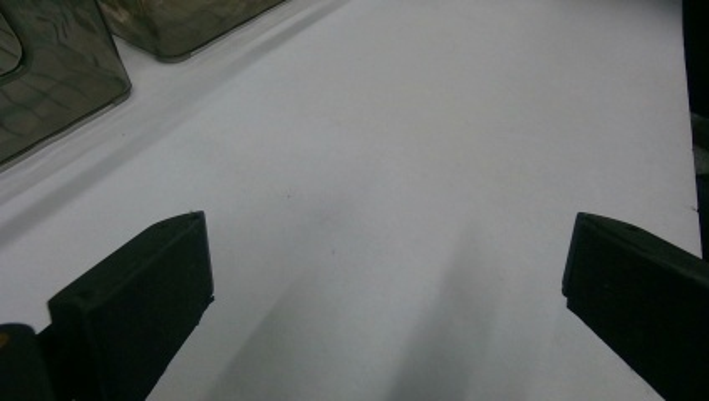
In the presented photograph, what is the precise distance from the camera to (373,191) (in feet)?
0.523

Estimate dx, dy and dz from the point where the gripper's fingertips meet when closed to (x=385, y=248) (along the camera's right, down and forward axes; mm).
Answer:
(3, 11, 29)

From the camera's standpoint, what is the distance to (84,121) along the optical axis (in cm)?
16.0

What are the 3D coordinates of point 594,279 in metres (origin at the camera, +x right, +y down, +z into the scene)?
(0.053, 0.018, 0.080)

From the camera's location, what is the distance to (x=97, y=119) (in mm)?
164

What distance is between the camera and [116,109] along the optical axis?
6.65 inches

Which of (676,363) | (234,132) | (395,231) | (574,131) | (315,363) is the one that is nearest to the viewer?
(676,363)

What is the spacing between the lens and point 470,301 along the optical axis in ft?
0.439

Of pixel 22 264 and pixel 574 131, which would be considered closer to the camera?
pixel 22 264

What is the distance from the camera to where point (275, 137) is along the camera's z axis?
17.1cm

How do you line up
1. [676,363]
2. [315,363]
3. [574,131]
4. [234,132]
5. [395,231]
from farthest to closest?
[574,131] > [234,132] > [395,231] > [315,363] > [676,363]

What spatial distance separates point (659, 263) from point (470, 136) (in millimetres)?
131

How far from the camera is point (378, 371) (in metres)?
0.115

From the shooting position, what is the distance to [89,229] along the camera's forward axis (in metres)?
0.131

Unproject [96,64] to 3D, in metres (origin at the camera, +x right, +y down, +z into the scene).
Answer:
(-0.110, -0.058, 0.154)

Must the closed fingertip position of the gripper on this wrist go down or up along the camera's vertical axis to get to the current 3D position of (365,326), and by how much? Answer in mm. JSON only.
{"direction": "down", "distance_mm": 35}

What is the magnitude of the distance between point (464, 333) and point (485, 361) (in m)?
0.011

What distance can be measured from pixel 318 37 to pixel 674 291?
0.713ft

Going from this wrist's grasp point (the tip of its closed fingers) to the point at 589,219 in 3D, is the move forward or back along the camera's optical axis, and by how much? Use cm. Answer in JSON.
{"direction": "back", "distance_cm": 3.1}

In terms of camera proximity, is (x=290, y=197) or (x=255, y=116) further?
(x=255, y=116)

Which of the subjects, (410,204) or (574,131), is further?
(574,131)

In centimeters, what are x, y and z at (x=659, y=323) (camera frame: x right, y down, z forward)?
(5.7, 2.3, 6.7)

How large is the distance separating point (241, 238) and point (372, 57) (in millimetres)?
143

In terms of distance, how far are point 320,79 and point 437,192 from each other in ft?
0.308

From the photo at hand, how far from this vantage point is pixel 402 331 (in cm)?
12.4

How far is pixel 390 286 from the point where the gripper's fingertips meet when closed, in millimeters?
32

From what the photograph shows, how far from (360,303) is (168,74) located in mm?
155
